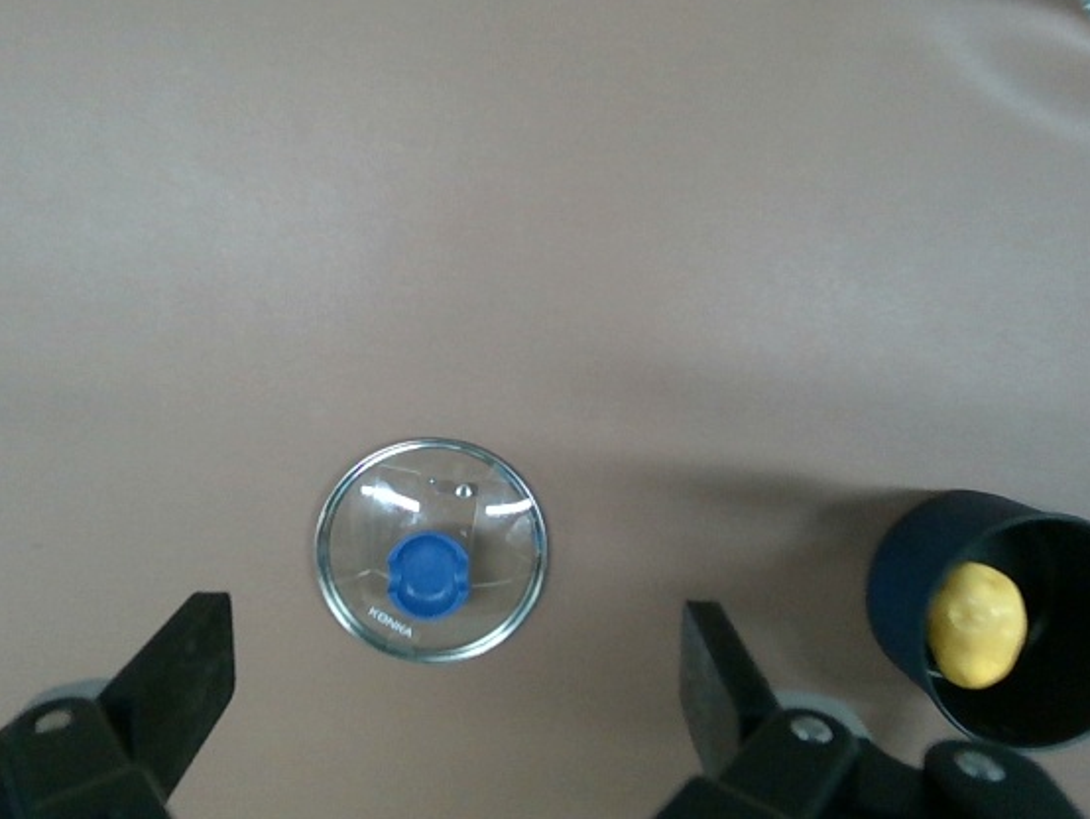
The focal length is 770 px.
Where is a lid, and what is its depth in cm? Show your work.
Position in the image: (431, 548)
Opposite edges: (317, 550), (545, 550)
Size in the image = 545 - 317 = 228 px
Real size ≈ 17.1 cm
Depth = focal length × real size / size in the image = 770 × 17.1 / 228 = 57.8 cm
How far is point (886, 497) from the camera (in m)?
0.595
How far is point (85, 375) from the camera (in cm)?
55.2
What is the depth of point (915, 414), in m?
0.591
